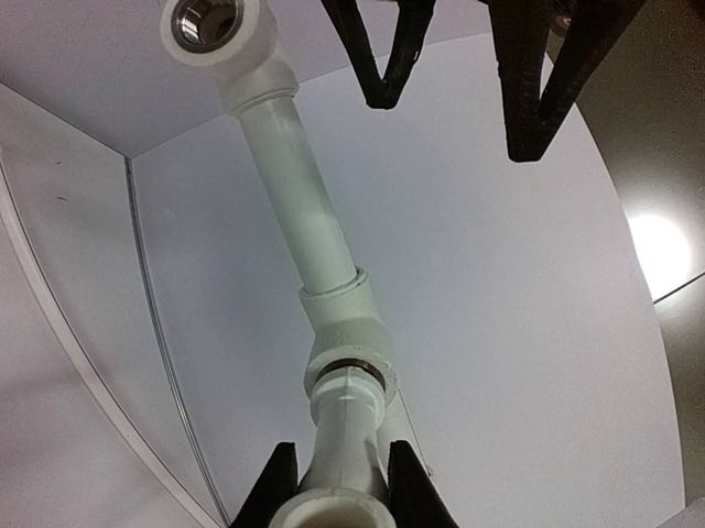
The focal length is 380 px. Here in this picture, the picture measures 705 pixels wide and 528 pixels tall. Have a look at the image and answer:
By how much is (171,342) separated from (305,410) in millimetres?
283

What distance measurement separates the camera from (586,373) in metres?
0.571

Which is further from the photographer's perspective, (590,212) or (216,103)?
(216,103)

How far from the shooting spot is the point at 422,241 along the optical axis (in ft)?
2.073

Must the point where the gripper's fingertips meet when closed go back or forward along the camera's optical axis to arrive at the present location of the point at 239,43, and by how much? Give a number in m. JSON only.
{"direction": "forward", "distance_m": 0.019}

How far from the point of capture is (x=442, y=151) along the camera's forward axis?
25.43 inches

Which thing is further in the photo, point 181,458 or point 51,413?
point 181,458

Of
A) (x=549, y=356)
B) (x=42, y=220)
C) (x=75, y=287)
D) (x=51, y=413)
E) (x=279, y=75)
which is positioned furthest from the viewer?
(x=549, y=356)

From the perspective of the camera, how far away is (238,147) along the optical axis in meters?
0.689

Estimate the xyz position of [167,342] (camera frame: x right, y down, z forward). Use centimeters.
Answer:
(-33.3, 14.6, 65.4)

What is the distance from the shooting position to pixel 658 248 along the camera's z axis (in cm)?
59.6

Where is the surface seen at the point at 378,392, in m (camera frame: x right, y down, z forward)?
(0.011, 0.041, 0.117)

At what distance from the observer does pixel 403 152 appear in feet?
2.142

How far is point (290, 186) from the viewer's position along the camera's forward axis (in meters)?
0.156

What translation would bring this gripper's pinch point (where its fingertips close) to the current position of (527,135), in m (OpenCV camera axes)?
(0.055, -0.092, 0.012)

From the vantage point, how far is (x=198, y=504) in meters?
0.503

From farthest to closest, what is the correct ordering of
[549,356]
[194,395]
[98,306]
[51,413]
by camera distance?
[194,395], [549,356], [98,306], [51,413]

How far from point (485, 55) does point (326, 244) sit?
714 mm

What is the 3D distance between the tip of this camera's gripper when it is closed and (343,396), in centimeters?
2.1

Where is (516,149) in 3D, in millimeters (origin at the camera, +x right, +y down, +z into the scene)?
(55, -37, 109)

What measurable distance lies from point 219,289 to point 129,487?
0.375 m

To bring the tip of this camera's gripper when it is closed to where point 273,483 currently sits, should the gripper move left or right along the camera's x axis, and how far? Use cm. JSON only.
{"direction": "left", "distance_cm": 1.8}

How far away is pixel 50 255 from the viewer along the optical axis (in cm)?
41.1

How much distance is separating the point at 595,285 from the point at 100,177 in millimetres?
919

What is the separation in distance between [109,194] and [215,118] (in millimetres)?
261

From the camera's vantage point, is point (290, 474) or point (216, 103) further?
point (216, 103)

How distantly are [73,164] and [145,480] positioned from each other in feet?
1.674
